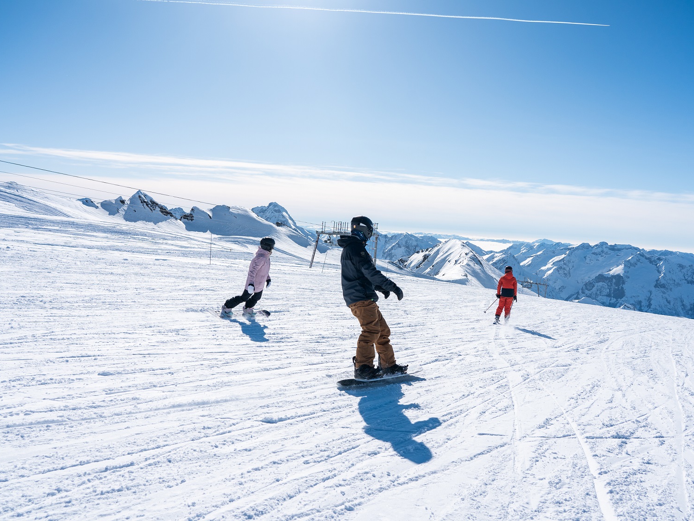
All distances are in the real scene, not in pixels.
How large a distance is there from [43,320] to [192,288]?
15.9 ft

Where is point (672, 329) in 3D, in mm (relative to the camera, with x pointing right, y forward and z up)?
(11083, 12759, -2343)

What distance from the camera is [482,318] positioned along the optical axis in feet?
37.7

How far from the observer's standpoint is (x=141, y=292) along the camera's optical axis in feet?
32.3

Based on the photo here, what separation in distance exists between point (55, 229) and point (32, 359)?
2534 centimetres

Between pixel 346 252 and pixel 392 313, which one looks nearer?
pixel 346 252

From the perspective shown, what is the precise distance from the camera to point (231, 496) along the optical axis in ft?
8.63

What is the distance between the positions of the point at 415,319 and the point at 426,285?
38.8 ft

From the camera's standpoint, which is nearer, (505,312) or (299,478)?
(299,478)

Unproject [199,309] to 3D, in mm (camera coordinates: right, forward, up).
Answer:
(-3323, 8748, -1116)

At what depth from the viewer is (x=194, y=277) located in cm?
1357

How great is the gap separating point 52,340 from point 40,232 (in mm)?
21587

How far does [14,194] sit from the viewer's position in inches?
2169

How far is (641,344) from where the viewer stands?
9.21m

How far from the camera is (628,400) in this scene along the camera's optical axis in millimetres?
5001

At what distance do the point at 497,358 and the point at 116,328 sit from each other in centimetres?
656

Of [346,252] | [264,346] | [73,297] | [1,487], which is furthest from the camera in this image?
[73,297]

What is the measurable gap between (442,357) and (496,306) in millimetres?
10051

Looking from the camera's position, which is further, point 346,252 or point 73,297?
point 73,297

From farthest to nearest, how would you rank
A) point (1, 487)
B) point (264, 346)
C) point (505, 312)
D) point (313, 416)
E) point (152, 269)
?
point (152, 269) > point (505, 312) > point (264, 346) > point (313, 416) > point (1, 487)

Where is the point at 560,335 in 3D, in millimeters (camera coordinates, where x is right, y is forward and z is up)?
(5453, 9616, -1919)

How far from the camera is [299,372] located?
525cm

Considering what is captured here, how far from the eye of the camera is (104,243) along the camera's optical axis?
67.3 feet
